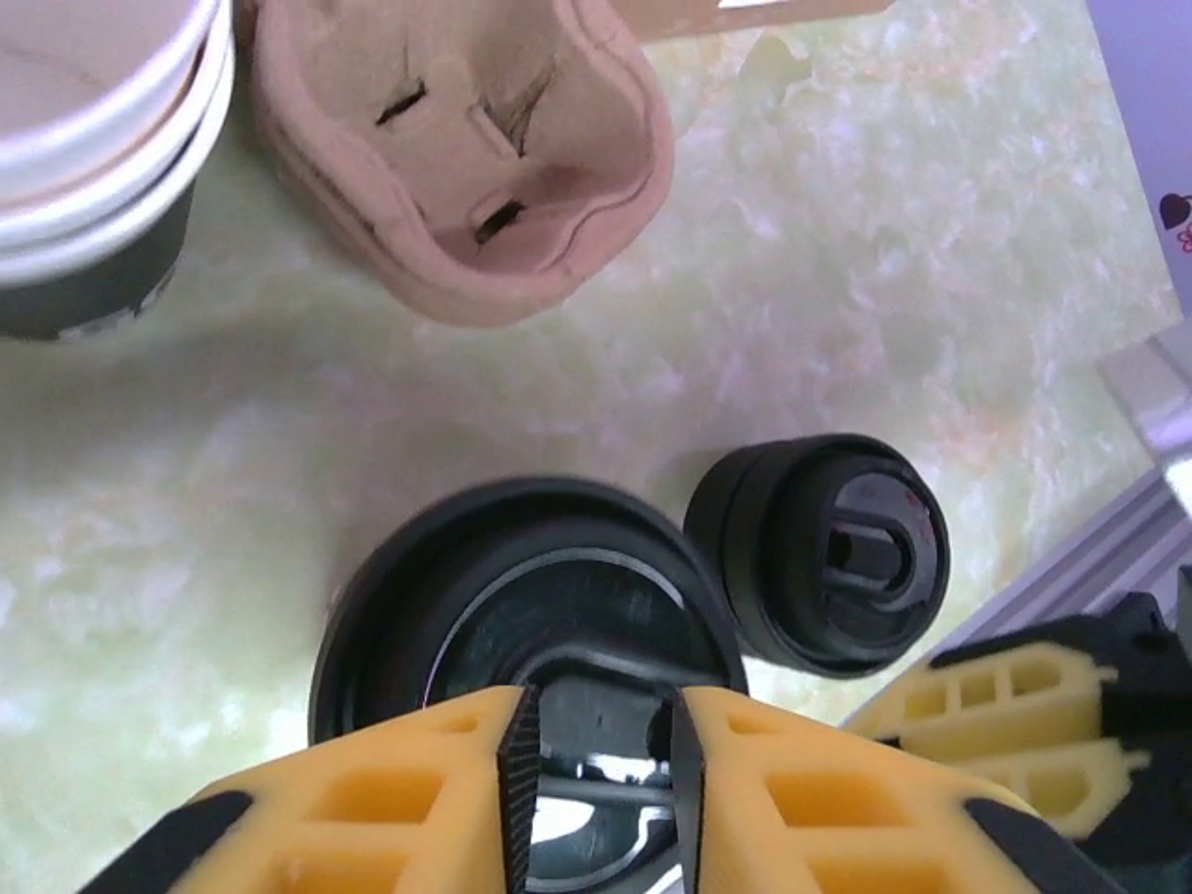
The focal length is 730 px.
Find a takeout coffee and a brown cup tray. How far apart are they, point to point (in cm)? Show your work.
Takeout coffee: at (820, 554), depth ≈ 23.8 cm
Brown cup tray: at (559, 112), depth ≈ 23.3 cm
Difference across the image ≈ 16.5 cm
Depth difference = 23.8 − 23.3 = 0.5 cm
Distance = √(difference across the image² + depth difference²) = √(16.5² + 0.5²) = 16.5 cm
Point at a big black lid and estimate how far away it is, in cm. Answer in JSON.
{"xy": [401, 615], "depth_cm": 12.8}
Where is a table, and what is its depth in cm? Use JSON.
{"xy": [839, 224], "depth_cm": 34.4}
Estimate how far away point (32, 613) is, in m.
0.19
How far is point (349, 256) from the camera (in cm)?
24.1
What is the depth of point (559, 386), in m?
0.27
